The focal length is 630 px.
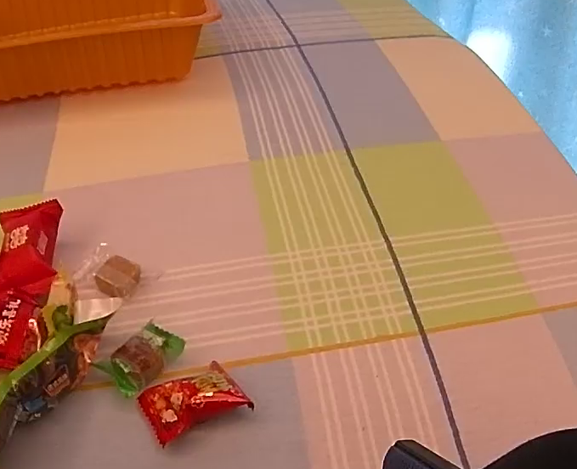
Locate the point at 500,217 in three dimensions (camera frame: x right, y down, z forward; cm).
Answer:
(14.3, -1.3, 41.2)

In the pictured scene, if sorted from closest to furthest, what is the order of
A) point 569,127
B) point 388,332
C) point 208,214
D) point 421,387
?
point 421,387 → point 388,332 → point 208,214 → point 569,127

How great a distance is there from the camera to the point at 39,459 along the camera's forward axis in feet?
0.889

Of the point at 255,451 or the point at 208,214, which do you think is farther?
the point at 208,214

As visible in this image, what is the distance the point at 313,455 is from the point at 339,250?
0.462 feet

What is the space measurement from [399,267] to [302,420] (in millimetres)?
122

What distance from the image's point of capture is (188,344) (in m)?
0.329

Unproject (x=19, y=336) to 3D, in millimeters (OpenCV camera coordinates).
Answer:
(-140, 52, 308)

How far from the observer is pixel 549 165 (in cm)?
46.0

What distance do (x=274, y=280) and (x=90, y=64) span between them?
26.5 cm

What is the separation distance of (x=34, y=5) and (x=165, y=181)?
33.3 cm

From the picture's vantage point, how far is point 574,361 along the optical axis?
324mm

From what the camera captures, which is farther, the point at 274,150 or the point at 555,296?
the point at 274,150

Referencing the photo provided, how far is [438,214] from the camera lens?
1.359 feet

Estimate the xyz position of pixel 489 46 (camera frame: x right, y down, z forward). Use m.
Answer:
(0.369, -0.337, 1.071)

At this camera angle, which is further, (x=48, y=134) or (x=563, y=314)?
(x=48, y=134)

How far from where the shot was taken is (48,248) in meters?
0.362

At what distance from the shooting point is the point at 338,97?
0.524m

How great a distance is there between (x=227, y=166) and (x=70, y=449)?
0.236 metres

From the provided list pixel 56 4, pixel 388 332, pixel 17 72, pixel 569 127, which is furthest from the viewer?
pixel 569 127

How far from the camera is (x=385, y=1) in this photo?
2.275 ft

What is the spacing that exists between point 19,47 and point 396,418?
39.9 centimetres

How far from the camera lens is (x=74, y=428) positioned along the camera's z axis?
0.935ft
